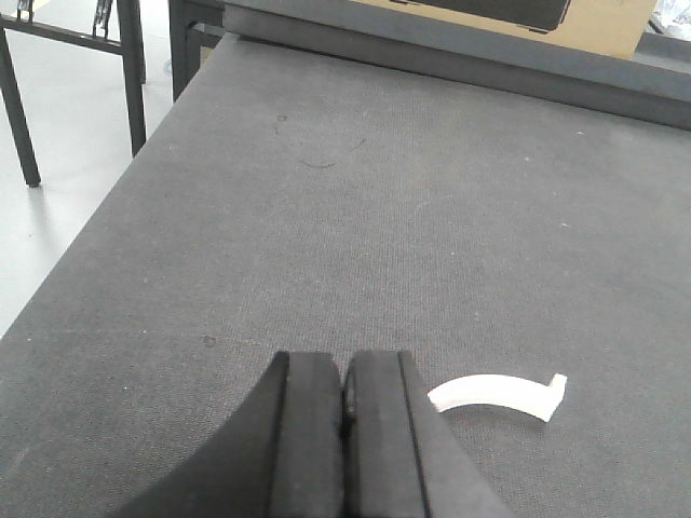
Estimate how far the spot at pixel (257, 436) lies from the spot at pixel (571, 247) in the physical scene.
approx. 51.4cm
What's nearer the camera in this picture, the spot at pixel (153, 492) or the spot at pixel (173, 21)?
the spot at pixel (153, 492)
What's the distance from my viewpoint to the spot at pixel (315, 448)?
approx. 8.1cm
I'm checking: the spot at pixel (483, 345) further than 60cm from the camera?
no
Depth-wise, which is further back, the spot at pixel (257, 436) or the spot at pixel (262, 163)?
the spot at pixel (262, 163)
